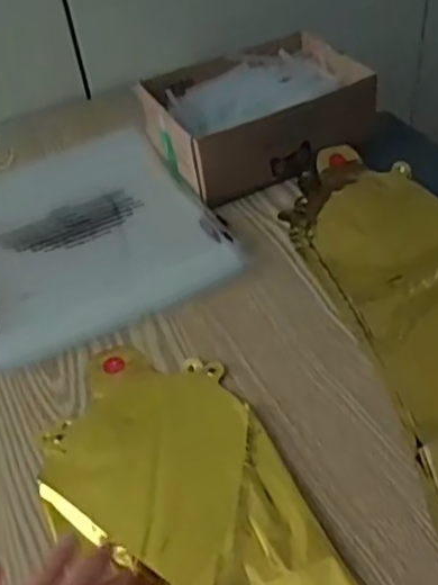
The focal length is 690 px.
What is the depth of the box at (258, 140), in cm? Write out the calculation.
Opposite edges: (156, 150), (376, 78)
Actual span ~ 21.2 cm
Span in the image = sqrt((376 - 156)**2 + (150 - 78)**2) = 231 px
Depth = focal length * actual span / span in the image = 690 * 21.2 / 231 = 63.3 cm
